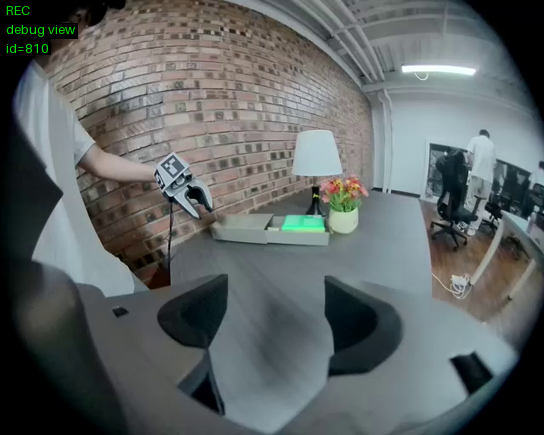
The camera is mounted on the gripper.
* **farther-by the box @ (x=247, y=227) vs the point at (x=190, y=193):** 81 millimeters
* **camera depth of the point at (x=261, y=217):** 501 millimeters
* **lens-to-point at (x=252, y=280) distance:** 311 millimeters
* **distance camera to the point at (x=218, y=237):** 502 millimeters
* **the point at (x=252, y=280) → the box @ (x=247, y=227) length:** 192 millimeters
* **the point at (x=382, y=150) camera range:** 2462 millimeters
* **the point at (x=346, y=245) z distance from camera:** 377 millimeters
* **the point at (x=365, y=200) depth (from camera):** 668 millimeters
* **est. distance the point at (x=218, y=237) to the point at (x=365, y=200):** 814 millimeters
